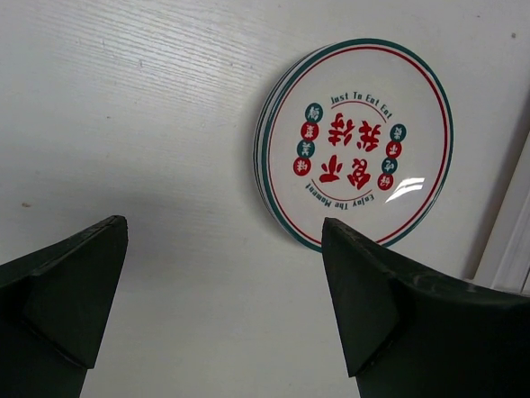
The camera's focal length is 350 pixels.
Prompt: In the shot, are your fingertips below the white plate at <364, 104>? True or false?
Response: True

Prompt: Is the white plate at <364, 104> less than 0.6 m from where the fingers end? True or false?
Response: True

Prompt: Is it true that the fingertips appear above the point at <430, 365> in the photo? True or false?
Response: True

